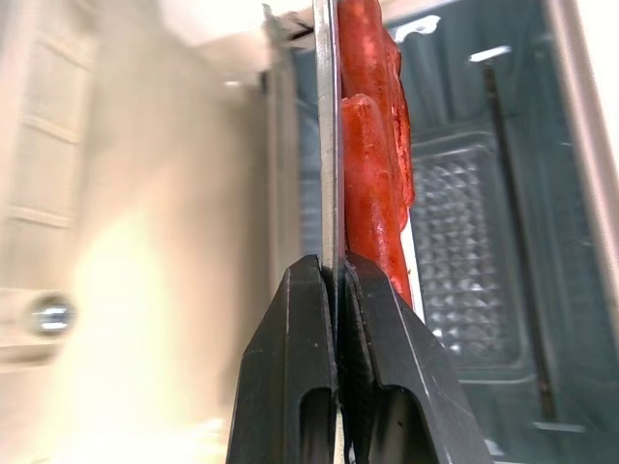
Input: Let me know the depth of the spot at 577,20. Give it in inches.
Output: 7.0in
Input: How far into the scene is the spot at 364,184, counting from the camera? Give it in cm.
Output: 10.3cm
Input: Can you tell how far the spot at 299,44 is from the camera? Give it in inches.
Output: 10.6in
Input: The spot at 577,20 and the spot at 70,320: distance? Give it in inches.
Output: 10.0in
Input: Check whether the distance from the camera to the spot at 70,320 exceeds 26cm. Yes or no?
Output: no
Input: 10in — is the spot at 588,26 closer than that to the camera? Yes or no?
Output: yes
